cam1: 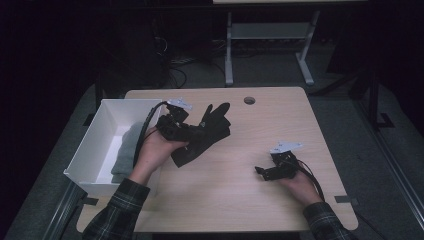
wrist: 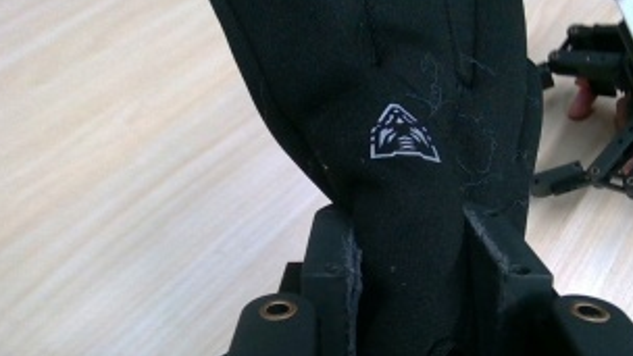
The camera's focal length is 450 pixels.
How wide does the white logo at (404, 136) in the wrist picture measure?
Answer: 1.2 cm
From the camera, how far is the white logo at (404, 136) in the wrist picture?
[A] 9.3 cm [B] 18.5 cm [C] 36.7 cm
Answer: [A]
